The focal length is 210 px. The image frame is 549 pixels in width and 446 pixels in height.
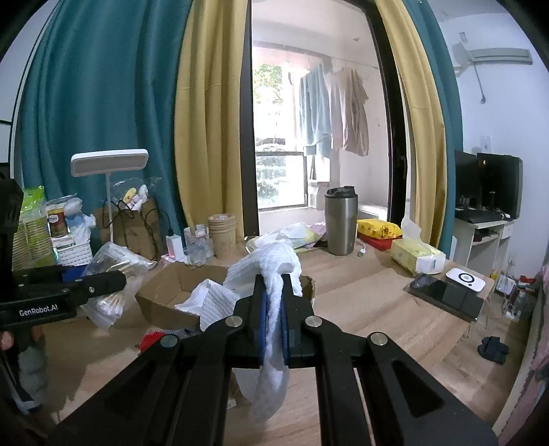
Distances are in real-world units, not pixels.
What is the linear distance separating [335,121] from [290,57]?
72.2 cm

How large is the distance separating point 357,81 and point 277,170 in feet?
4.41

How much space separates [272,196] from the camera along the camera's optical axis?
7.971 ft

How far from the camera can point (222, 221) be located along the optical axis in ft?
1.72

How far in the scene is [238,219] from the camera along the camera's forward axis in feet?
2.05

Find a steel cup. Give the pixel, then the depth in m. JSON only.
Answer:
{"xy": [340, 221], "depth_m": 0.504}

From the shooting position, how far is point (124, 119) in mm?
487

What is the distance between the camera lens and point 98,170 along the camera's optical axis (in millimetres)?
273

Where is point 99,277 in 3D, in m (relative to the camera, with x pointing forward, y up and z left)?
(0.130, -0.044, 0.143)

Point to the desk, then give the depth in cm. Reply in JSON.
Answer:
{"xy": [371, 305], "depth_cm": 31.6}

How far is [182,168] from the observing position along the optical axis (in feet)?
1.80

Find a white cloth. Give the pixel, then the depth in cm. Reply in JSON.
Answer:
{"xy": [271, 274], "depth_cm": 11.2}

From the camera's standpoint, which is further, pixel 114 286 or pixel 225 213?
pixel 225 213

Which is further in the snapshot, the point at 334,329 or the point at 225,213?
the point at 225,213

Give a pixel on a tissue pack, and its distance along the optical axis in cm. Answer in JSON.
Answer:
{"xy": [417, 257], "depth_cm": 35.0}

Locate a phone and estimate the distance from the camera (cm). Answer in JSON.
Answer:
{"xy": [443, 295], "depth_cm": 27.5}

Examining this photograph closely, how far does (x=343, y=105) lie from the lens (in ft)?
4.61

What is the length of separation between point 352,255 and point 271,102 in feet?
5.77

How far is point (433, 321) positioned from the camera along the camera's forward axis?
235mm

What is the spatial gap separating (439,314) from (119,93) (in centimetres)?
97.2

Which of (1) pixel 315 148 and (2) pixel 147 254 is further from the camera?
(1) pixel 315 148

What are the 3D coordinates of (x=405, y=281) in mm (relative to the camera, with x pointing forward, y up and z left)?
(362, -117, -276)
